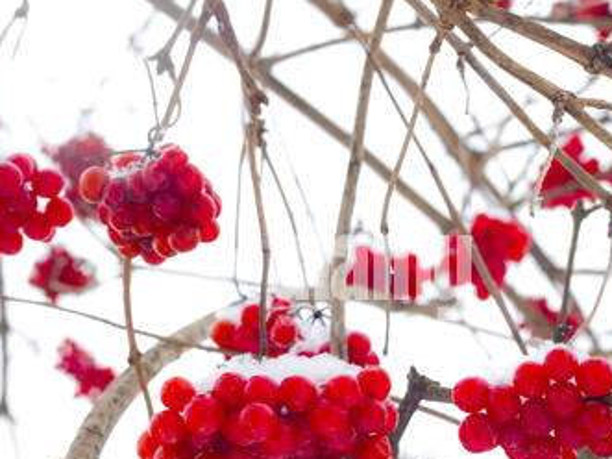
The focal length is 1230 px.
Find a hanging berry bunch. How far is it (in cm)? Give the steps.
Position in the image: (276, 432)
Opposite edges: (139, 439), (394, 426)
Apparent span = sqrt((394 - 139)**2 + (439 - 426)**2) = 255 px
True span ~ 6.7 cm
Depth = focal length * true span / apparent span = 1230 * 6.7 / 255 = 32.3 cm
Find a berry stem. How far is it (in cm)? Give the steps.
Position in the image: (132, 337)
Opposite edges: (124, 258), (150, 419)
Apparent span = sqrt((150 - 124)**2 + (419 - 258)**2) = 163 px
True span ~ 4.9 cm
Depth = focal length * true span / apparent span = 1230 * 4.9 / 163 = 37.0 cm
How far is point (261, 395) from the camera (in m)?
0.318
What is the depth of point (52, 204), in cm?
39.4
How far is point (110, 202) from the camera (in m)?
0.348
